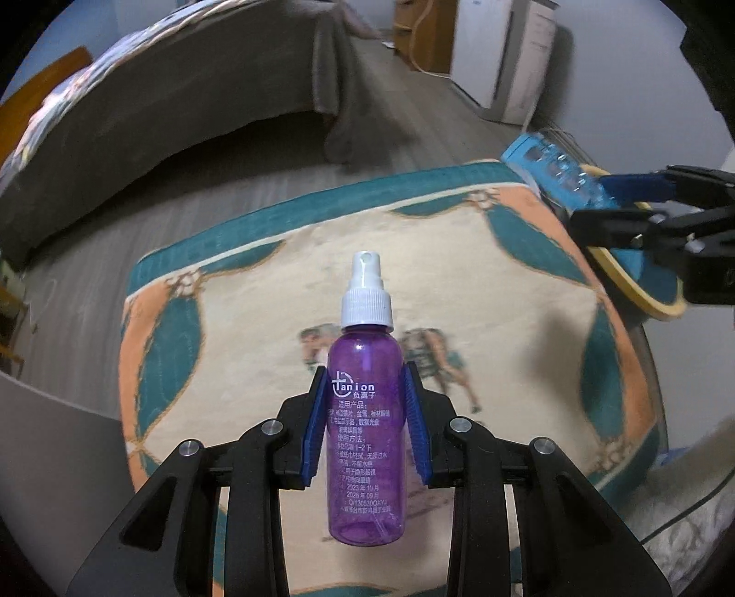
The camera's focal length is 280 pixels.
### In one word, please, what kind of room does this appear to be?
Bedroom

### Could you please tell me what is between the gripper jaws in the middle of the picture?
It is a purple spray bottle with a white top.

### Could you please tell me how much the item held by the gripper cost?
Sorry, I can't tell its price.

### Tell me how far into the scene the grey cover near column 183, row 115 sits, measured from the camera. In millimeters, please. A rough figure will do.
493 mm.

